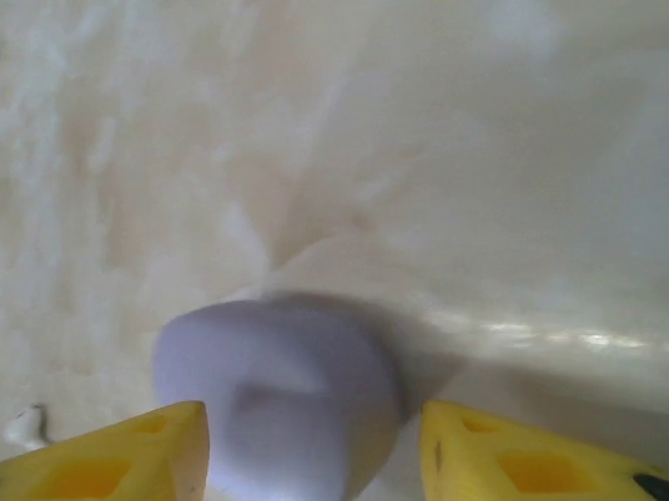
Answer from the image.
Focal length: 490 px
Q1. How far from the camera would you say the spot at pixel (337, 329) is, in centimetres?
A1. 10.3 cm

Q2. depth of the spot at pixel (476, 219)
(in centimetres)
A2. 9.9 cm

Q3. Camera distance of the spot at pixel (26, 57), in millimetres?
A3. 238 mm

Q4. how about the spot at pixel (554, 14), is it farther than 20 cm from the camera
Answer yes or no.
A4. no

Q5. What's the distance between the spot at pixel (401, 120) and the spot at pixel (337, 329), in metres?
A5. 0.048 m

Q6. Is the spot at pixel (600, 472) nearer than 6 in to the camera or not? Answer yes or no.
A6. yes

